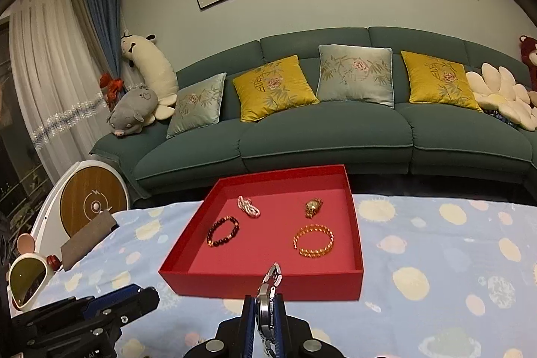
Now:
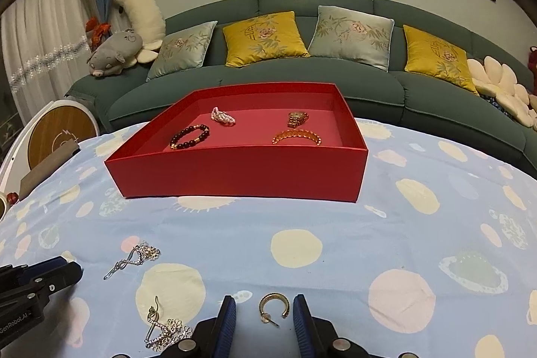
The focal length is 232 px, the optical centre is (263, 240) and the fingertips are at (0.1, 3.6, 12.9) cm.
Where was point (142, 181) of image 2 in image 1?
[191, 286]
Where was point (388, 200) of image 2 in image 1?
[384, 294]
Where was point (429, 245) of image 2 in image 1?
[413, 330]
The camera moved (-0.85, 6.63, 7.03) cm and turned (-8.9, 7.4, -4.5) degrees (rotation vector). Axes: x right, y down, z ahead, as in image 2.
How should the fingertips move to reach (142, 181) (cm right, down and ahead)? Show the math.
In image 1: (191, 286)
Lens distortion: too large to triangulate
Depth: about 19.8 cm
Right of the camera: about -11.8 cm
Down from the camera: about -5.8 cm
Offset = (right, down, depth) - fingertips = (-11.8, -5.8, 19.8) - (0.1, 3.6, 12.9) = (-11.9, -9.4, 6.9) cm
Between the fingers? no
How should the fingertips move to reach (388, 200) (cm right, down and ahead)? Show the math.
In image 1: (384, 294)
Lens distortion: too large to triangulate
Depth: about 17.7 cm
Right of the camera: about 10.9 cm
Down from the camera: about -3.4 cm
Offset = (right, down, depth) - fingertips = (10.9, -3.4, 17.7) - (0.1, 3.6, 12.9) = (10.8, -7.0, 4.8) cm
Between the fingers? no
